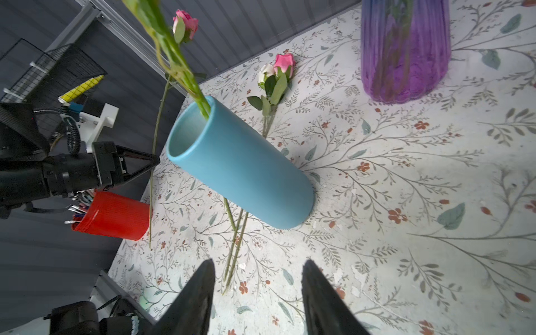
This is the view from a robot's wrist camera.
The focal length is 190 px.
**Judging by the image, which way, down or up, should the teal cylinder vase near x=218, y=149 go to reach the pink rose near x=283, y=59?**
up

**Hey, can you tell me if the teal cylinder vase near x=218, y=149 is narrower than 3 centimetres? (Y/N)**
N

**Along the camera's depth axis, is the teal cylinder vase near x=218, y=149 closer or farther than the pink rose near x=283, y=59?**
closer

